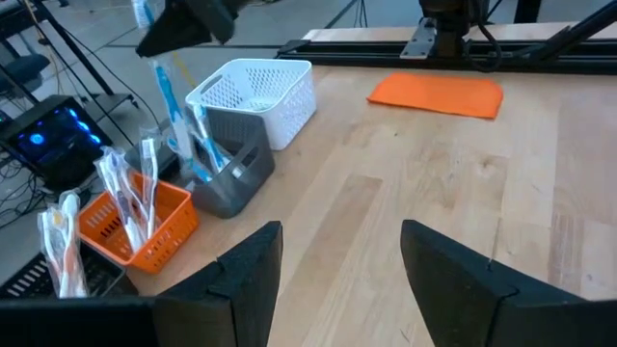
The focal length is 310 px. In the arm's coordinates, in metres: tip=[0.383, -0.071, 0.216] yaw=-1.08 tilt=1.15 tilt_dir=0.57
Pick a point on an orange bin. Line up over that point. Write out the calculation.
Orange bin: at (135, 217)
Spot straight below the gripper: below the image
Gap right in the image ≈ -0.283 m
Gap up in the image ≈ 0.193 m
Image right, in the arm's axes = (cos(yaw), sin(yaw)) = (cos(-1.08), sin(-1.08)) = (0.471, -0.882)
Image up, in the arm's axes = (-sin(yaw), cos(yaw)) = (0.882, 0.471)
Move = gap right × image right + gap up × image up = -0.283 × (0.471, -0.882) + 0.193 × (0.882, 0.471) = (0.037, 0.341) m
Goal = tip + move = (0.383, -0.071) + (0.037, 0.341) = (0.420, 0.270) m
Length of the move = √(0.037² + 0.341²) = 0.343 m
Already lined up (within 0.02 m)? 0.343 ≥ 0.02, so no
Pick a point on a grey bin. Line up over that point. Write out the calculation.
Grey bin: at (231, 173)
Spot straight below the gripper: below the image
Gap right in the image ≈ -0.144 m
Gap up in the image ≈ 0.223 m
Image right, in the arm's axes = (cos(yaw), sin(yaw)) = (cos(-1.08), sin(-1.08)) = (0.471, -0.882)
Image up, in the arm's axes = (-sin(yaw), cos(yaw)) = (0.882, 0.471)
Move = gap right × image right + gap up × image up = -0.144 × (0.471, -0.882) + 0.223 × (0.882, 0.471) = (0.129, 0.232) m
Goal = tip + move = (0.383, -0.071) + (0.129, 0.232) = (0.512, 0.161) m
Length of the move = √(0.129² + 0.232²) = 0.265 m
Already lined up (within 0.02 m)? 0.265 ≥ 0.02, so no
